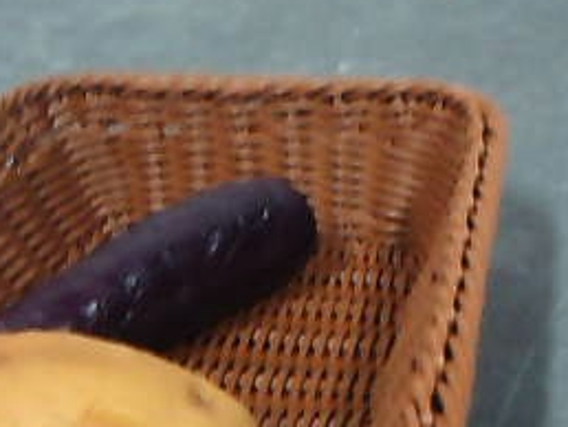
Looking at the basket near (470, 282) and the surface at (177, 320), the camera sits closer to the basket near (470, 282).
The camera is separated from the surface at (106, 249) by 327 millimetres.
Along the camera's viewing axis, the surface at (441, 102) is 358 millimetres out.
The distance between the lens and the surface at (238, 115) is 383 millimetres.
The distance between the camera and the surface at (300, 247) comes out to 352 millimetres.
